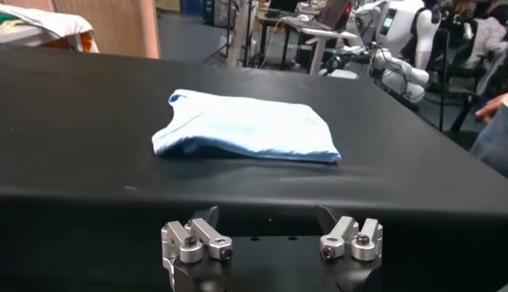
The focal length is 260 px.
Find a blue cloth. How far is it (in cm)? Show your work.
Pixel: (262, 128)
Edges: (171, 122), (328, 129)
Span in pixels = sqrt((328 - 171)**2 + (129 - 122)**2) = 157 px
True span ~ 27.1 cm
Depth = focal length * true span / span in pixels = 260 * 27.1 / 157 = 44.9 cm
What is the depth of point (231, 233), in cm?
33.6
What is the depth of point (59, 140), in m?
0.391
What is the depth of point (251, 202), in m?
0.328
